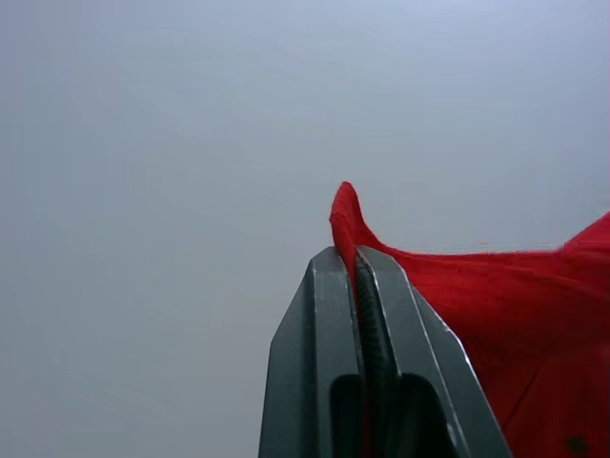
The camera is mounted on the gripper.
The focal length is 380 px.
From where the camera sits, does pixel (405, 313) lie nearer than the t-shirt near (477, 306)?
Yep
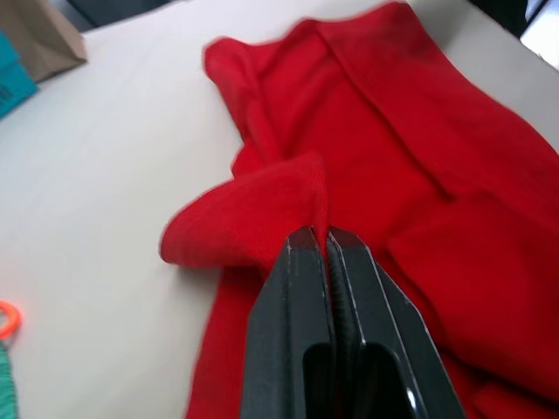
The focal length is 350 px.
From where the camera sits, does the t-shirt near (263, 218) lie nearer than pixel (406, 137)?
Yep
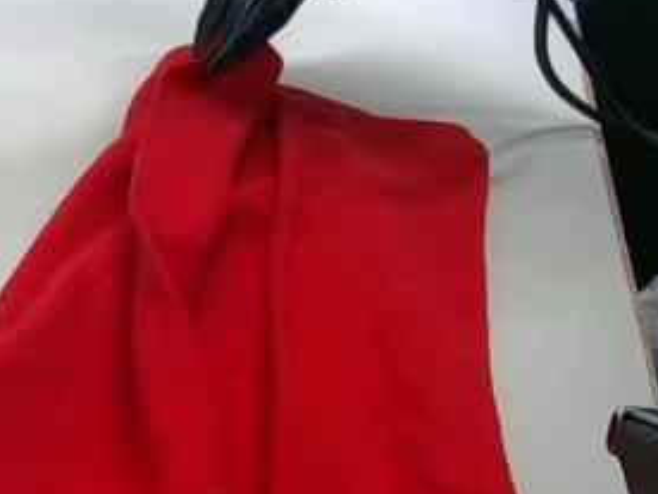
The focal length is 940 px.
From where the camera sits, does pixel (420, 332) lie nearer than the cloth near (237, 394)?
Nope
